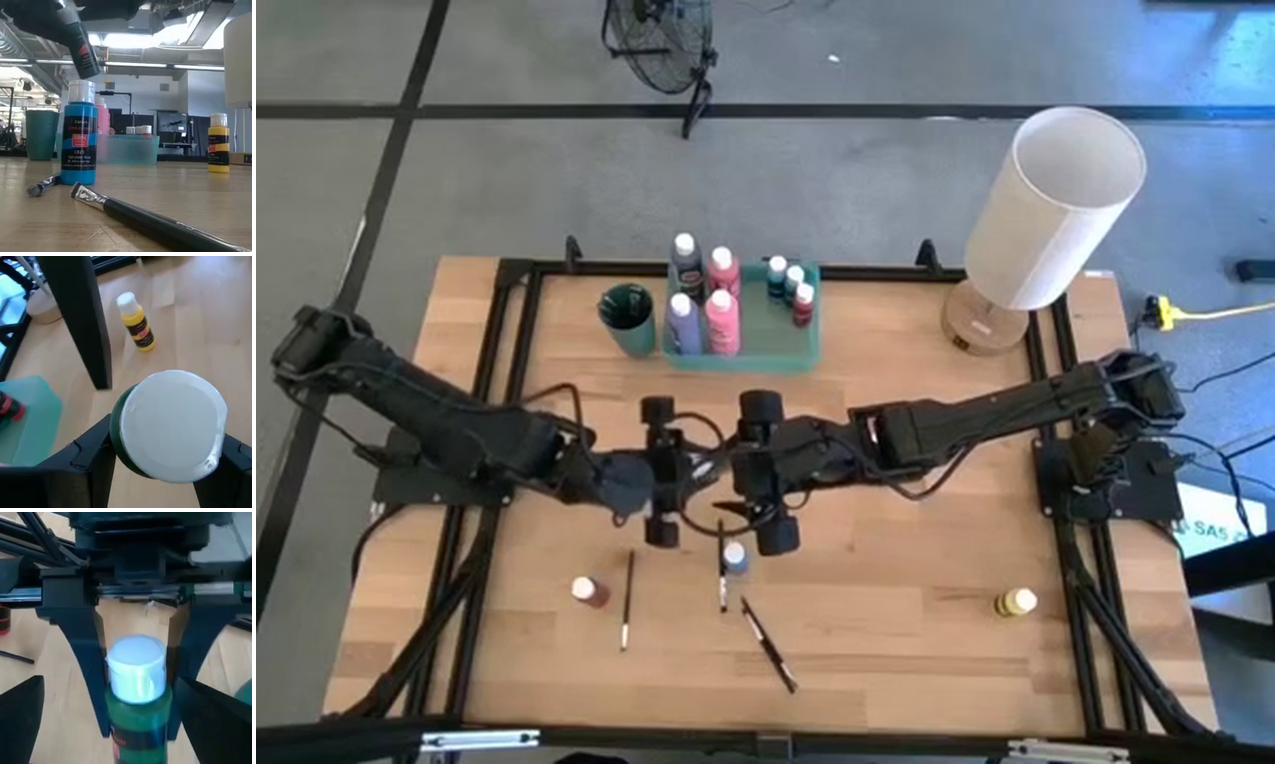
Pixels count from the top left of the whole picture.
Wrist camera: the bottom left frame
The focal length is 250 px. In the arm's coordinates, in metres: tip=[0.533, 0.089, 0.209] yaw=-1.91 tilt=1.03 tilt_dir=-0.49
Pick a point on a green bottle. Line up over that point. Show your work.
Green bottle: at (138, 712)
Where the gripper would land: (109, 692)
Offset right in the image ≈ 0.014 m
Offset up in the image ≈ -0.006 m
Image right, in the arm's axes = (cos(yaw), sin(yaw)) = (cos(-1.91), sin(-1.91)) = (-0.333, -0.943)
Image up, in the arm's axes = (-sin(yaw), cos(yaw)) = (0.943, -0.333)
Move = offset right × image right + offset up × image up = 0.014 × (-0.333, -0.943) + (-0.006) × (0.943, -0.333) = (-0.010, -0.011) m
Goal = tip + move = (0.533, 0.089) + (-0.010, -0.011) = (0.523, 0.078) m
Distance to move = √((-0.010)² + (-0.011)²) = 0.015 m
Lined up before moving (within 0.02 m)? 0.015 < 0.02, so yes
